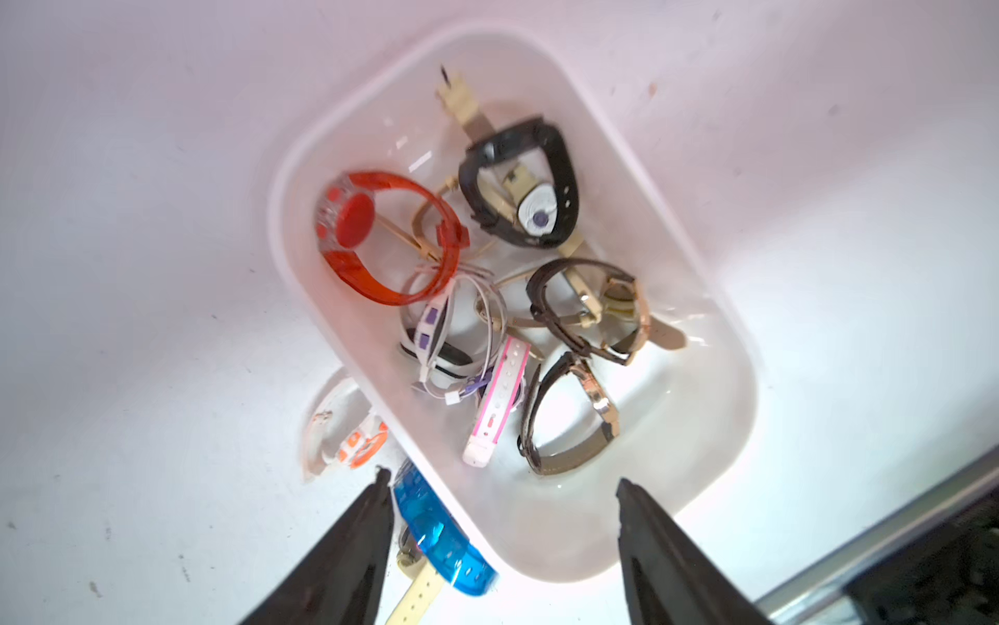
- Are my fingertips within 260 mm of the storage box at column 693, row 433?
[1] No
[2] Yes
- [2]
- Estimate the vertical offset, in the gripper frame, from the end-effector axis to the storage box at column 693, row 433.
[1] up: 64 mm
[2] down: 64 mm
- [2]
